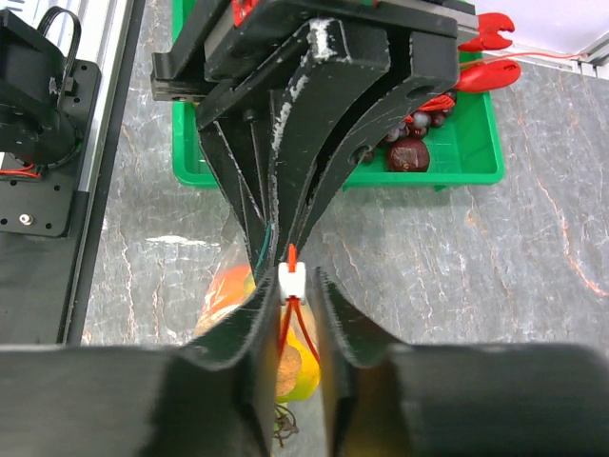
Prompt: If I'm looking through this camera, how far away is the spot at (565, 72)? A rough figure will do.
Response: Approx. 57 cm

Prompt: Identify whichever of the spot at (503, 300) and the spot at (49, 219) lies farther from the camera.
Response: The spot at (503, 300)

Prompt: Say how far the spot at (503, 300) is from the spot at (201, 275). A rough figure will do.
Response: Approx. 37 cm

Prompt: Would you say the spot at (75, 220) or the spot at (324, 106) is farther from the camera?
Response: The spot at (75, 220)

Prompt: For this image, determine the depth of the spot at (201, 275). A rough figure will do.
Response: Approx. 40 cm

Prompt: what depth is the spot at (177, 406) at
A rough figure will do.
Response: Approx. 5 cm

